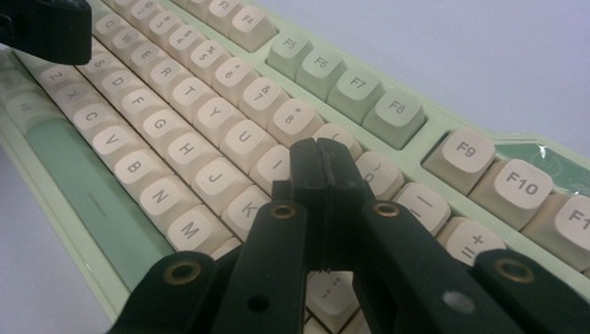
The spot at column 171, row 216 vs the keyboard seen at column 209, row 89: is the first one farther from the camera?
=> No
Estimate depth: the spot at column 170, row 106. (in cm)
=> Close to 14.1 centimeters.
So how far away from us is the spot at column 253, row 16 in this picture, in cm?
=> About 14.7 centimeters from the camera.
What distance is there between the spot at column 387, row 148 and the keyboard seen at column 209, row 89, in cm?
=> Approximately 8.0 centimeters.
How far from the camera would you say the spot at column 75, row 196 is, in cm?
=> Looks like 11.7 centimeters.
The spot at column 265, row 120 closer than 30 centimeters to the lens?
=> Yes
